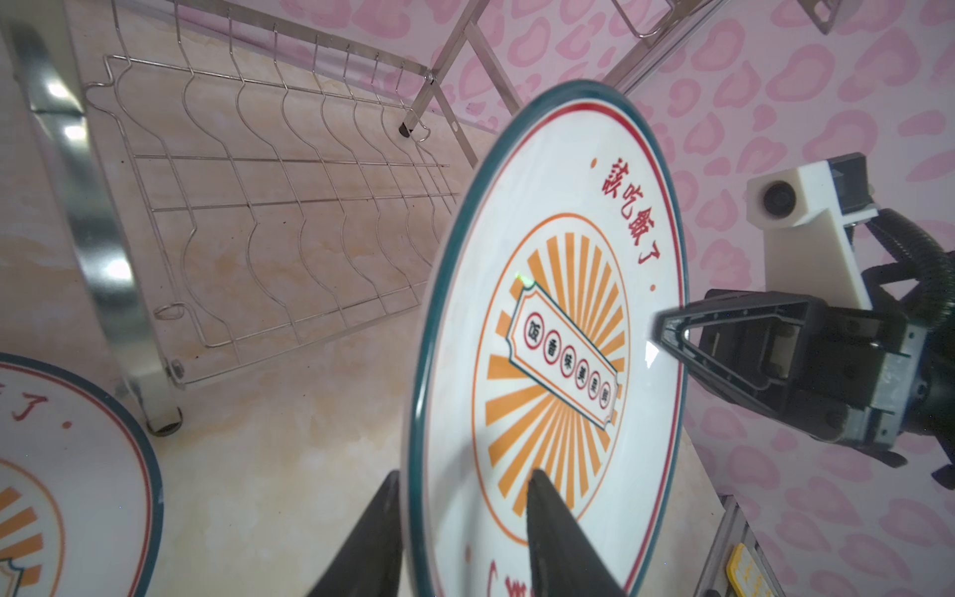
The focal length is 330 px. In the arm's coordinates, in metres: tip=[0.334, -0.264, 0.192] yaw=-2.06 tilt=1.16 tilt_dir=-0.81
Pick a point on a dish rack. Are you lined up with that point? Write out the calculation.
Dish rack: at (263, 152)
Where the gripper would land, going straight down: (462, 491)
Gap right in the image ≈ -0.100 m
Gap up in the image ≈ 0.271 m
Image right, in the arm's axes = (cos(yaw), sin(yaw)) = (cos(-2.06), sin(-2.06)) = (-0.470, -0.883)
Image up, in the arm's axes = (-sin(yaw), cos(yaw)) = (0.883, -0.470)
Move = gap right × image right + gap up × image up = -0.100 × (-0.470, -0.883) + 0.271 × (0.883, -0.470) = (0.286, -0.039) m
Target = tip + move = (0.334, -0.264) + (0.286, -0.039) = (0.620, -0.303) m
Distance to move = √(0.286² + (-0.039)²) = 0.289 m
Lined up (within 0.02 m)? 0.289 ≥ 0.02, so no
